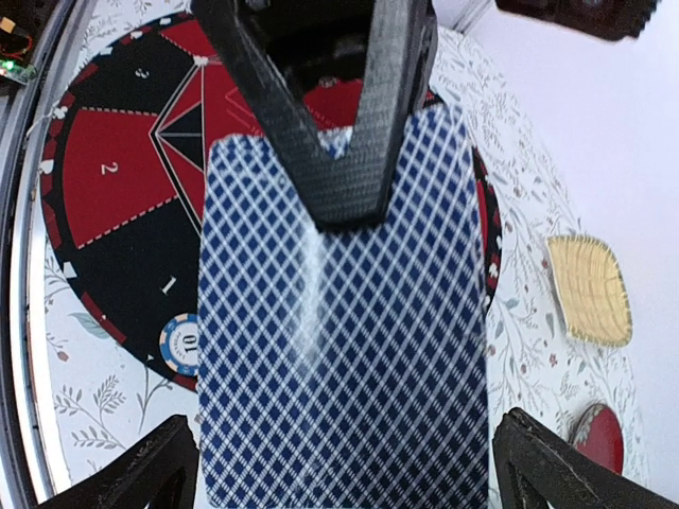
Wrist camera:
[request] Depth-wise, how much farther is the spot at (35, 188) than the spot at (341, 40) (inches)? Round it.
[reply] 4 in
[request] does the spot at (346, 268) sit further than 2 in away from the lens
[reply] yes
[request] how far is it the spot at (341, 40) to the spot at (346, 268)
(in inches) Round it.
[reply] 3 in
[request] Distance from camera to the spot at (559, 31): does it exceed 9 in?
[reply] yes
